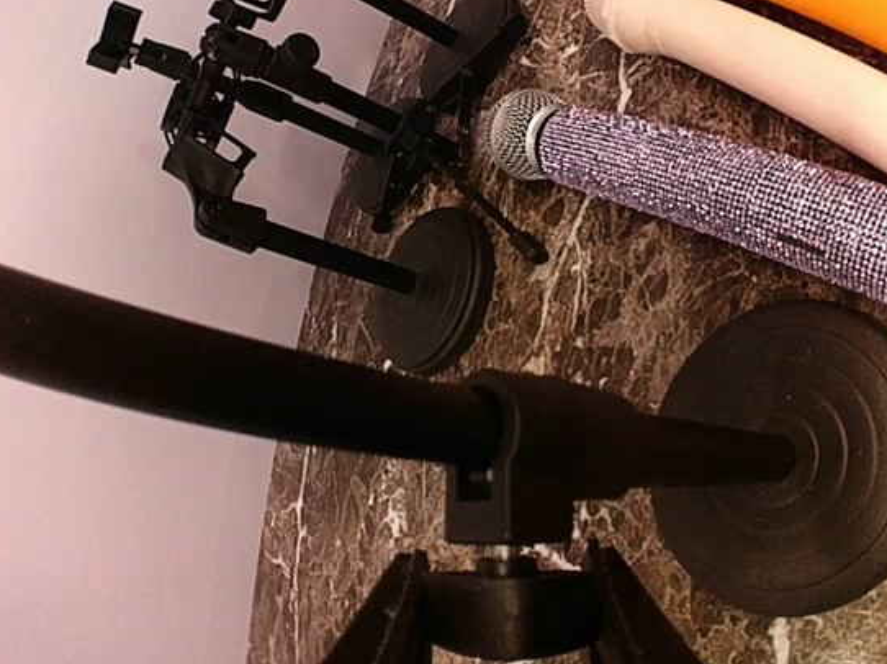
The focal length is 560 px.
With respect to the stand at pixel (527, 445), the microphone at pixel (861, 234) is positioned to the right in the frame.
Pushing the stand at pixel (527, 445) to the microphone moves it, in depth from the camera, farther
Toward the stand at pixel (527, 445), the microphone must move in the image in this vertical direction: down.
